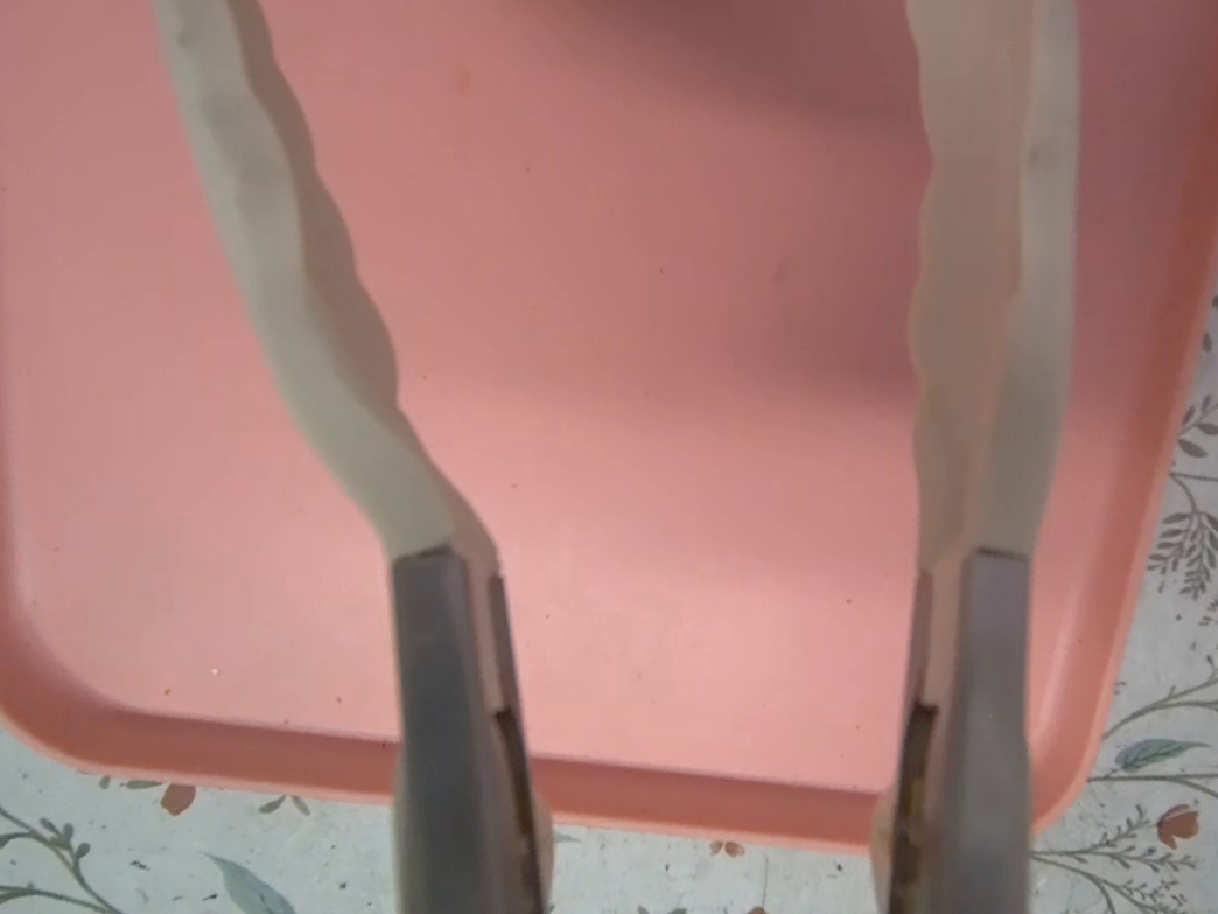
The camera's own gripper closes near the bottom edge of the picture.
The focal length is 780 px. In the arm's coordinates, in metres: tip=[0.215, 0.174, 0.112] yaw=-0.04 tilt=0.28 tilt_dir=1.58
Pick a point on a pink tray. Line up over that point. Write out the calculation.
Pink tray: pixel (644, 353)
Spot straight below the gripper: (723, 592)
Offset right in the image ≈ -0.018 m
Offset up in the image ≈ 0.054 m
Image right, in the arm's axes = (cos(yaw), sin(yaw)) = (cos(-0.04), sin(-0.04)) = (0.999, -0.040)
Image up, in the arm's axes = (-sin(yaw), cos(yaw)) = (0.040, 0.999)
Move = offset right × image right + offset up × image up = -0.018 × (0.999, -0.040) + 0.054 × (0.040, 0.999) = (-0.016, 0.055) m
Target = tip + move = (0.215, 0.174) + (-0.016, 0.055) = (0.199, 0.229) m
Distance to move = √((-0.016)² + 0.055²) = 0.057 m
Lined up before the move (within 0.02 m)? 0.057 ≥ 0.02, so no
